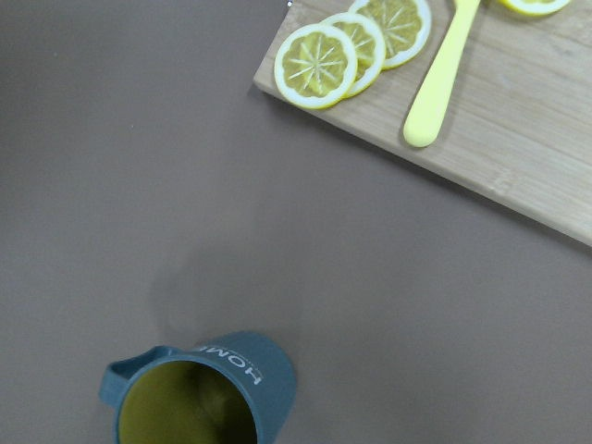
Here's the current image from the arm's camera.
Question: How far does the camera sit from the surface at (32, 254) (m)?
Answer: 0.354 m

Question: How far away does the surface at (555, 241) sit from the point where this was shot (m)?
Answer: 0.276 m

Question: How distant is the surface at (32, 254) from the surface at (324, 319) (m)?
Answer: 0.247 m

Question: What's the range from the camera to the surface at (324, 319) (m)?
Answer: 0.302 m

